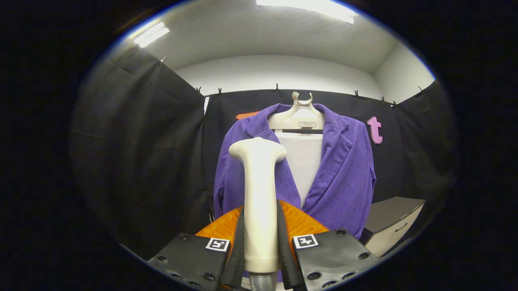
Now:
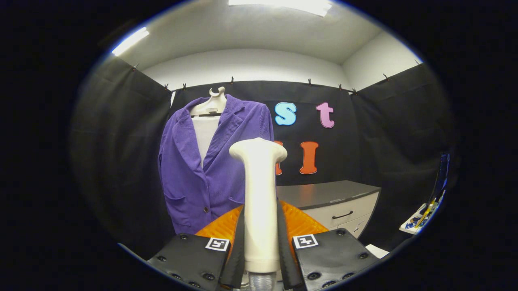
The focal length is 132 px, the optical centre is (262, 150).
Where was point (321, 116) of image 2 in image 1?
[372, 131]
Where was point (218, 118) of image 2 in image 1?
[320, 137]
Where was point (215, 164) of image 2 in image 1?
[323, 206]
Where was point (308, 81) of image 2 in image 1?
[355, 93]
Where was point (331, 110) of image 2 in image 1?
[379, 124]
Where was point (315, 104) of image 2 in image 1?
[365, 118]
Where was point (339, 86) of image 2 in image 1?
[382, 99]
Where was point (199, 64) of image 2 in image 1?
[233, 69]
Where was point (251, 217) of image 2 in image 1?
on the gripper
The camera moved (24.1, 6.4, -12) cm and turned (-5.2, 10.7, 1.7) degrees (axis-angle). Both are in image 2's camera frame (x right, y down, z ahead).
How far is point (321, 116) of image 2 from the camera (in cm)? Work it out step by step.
Match in image 1: (372, 131)
Lens distortion: too large to triangulate
Depth by eye ≈ 114.1 cm
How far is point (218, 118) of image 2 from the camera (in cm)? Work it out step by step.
Match in image 1: (320, 137)
Lens distortion: too large to triangulate
Depth by eye ≈ 44.8 cm
